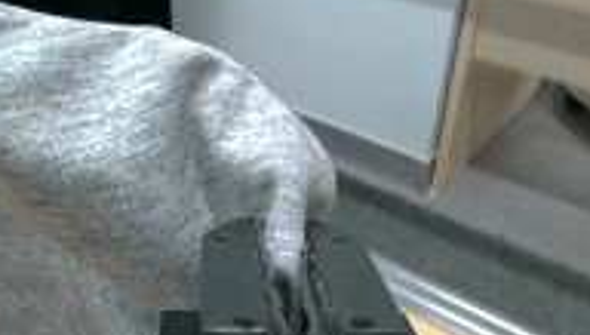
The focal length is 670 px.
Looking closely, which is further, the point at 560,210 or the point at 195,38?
the point at 195,38

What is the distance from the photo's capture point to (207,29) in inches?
66.65

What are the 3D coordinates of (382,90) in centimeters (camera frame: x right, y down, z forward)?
(18.3, -16.2, 149.0)

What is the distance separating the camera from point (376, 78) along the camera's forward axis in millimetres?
1484

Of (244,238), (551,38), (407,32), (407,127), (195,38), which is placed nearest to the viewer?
(244,238)

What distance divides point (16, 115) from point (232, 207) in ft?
0.112

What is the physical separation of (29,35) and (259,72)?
1584 millimetres

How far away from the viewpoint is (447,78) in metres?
1.393

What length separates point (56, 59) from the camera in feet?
0.309

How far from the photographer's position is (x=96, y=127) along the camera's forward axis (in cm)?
9.2

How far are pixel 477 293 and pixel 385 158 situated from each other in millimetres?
410

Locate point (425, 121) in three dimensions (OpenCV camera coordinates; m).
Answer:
(0.270, -0.094, 1.465)

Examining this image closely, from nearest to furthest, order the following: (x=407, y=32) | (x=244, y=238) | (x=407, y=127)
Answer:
(x=244, y=238)
(x=407, y=32)
(x=407, y=127)

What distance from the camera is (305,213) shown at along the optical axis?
9.4 centimetres

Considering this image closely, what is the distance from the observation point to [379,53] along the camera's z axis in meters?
1.451

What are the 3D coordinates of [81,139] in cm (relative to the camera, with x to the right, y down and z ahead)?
(-3.0, -0.4, 9.2)

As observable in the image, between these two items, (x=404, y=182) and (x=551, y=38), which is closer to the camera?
(x=551, y=38)

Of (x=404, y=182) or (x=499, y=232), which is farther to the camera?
(x=404, y=182)

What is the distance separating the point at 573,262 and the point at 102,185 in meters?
1.391

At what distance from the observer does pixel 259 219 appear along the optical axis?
9.3cm

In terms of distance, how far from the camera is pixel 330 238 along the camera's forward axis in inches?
3.66

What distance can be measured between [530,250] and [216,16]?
89.2 cm

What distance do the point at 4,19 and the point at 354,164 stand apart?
1530 millimetres
